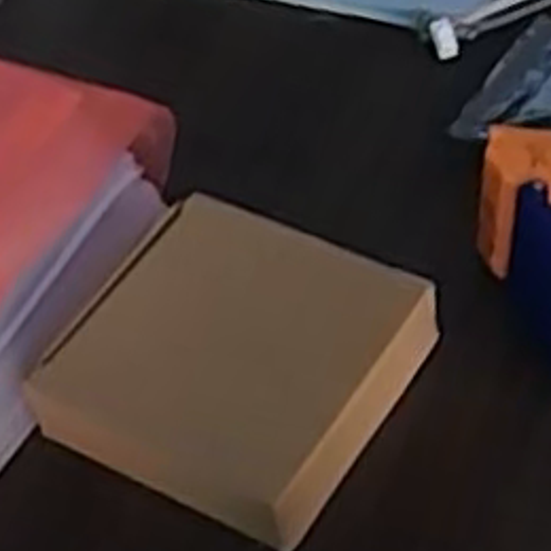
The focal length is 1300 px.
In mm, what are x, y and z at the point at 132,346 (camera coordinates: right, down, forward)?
(-62, 31, 561)

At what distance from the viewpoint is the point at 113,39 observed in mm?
792

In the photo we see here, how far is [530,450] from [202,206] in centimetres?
19.2

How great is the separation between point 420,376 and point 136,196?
0.600 ft

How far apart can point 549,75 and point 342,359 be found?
0.252 m

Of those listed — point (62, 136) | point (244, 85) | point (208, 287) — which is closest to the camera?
point (208, 287)

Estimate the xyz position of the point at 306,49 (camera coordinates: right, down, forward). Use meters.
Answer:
(0.018, -0.130, 0.764)

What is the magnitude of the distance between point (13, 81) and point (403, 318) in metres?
0.244

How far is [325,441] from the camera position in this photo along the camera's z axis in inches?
20.32

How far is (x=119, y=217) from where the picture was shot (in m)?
0.663

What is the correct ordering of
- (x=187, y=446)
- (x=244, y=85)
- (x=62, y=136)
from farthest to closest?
(x=244, y=85)
(x=62, y=136)
(x=187, y=446)

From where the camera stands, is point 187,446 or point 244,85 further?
point 244,85

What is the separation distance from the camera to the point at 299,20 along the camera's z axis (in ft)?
2.537

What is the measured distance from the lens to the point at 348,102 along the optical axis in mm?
742

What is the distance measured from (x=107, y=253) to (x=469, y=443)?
208mm

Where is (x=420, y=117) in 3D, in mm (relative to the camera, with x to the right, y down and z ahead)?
(80, -86, 721)

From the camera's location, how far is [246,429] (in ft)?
1.703

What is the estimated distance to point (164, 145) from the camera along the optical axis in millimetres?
680

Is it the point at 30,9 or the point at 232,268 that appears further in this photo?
the point at 30,9

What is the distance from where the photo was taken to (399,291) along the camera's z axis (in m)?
0.558

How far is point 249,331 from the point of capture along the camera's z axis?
55.7 centimetres

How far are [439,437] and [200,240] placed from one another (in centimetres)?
14.2

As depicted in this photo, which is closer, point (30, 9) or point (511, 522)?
point (511, 522)
